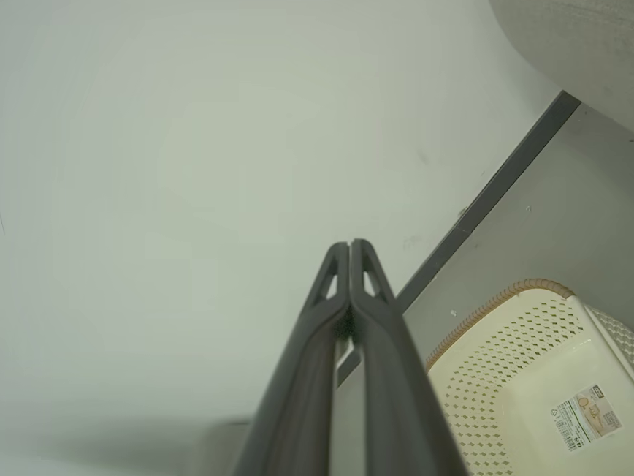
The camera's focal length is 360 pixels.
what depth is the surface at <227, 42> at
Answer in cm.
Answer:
47.4 cm
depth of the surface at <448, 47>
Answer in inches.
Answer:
19.4 in
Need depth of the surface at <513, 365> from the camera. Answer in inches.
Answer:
20.4 in
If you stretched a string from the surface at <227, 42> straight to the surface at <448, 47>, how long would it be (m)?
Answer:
0.302 m
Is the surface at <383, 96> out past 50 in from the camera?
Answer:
nope
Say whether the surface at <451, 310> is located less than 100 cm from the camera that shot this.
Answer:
yep
